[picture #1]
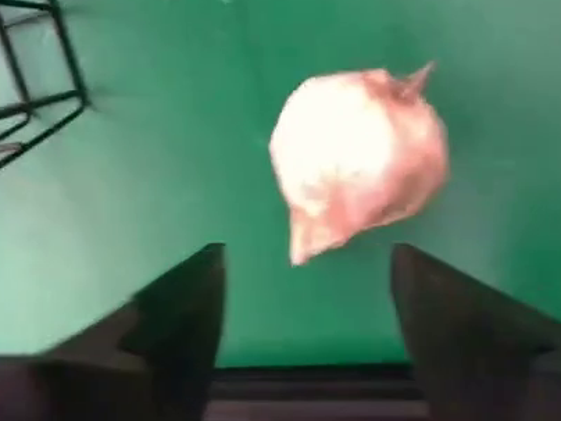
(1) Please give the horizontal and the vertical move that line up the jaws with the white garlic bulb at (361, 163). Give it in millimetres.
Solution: Right by 10 mm, up by 26 mm
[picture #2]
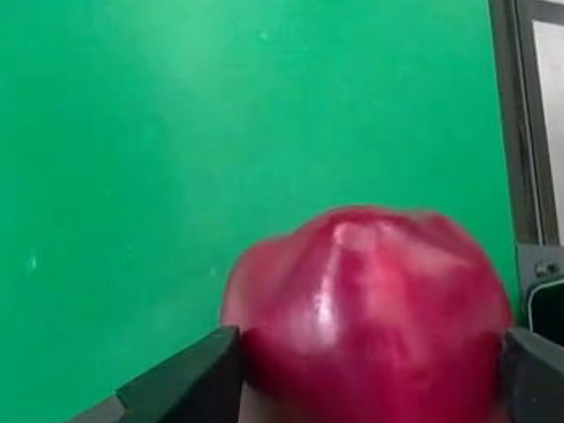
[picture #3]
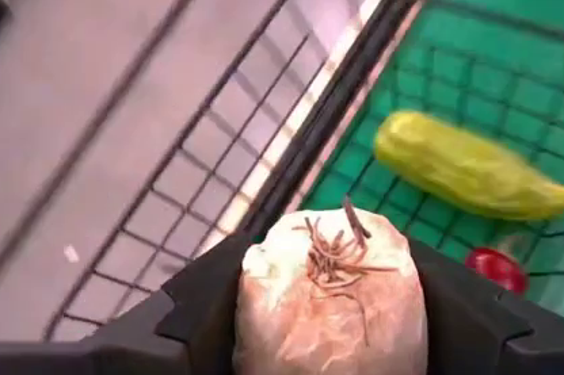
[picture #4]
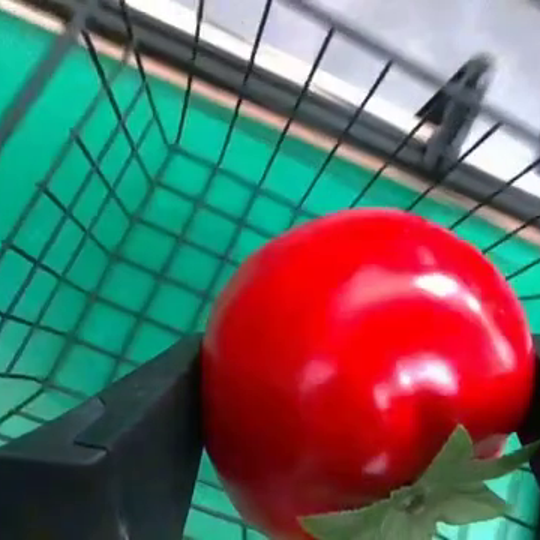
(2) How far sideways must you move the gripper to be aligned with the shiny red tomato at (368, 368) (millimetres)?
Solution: Left by 3 mm
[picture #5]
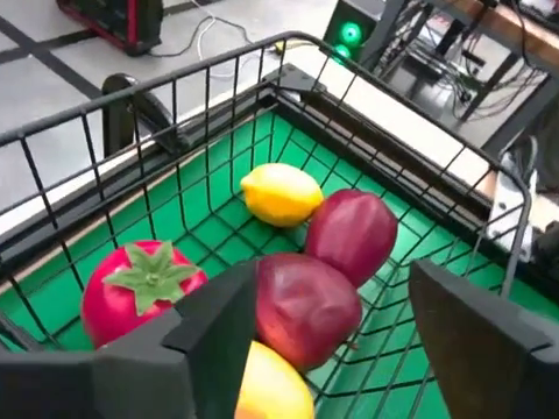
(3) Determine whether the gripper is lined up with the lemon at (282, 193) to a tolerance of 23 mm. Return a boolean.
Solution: False
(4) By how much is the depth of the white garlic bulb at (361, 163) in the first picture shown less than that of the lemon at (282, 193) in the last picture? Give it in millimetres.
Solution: 198 mm
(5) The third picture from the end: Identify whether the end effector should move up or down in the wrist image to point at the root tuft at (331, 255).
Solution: Up
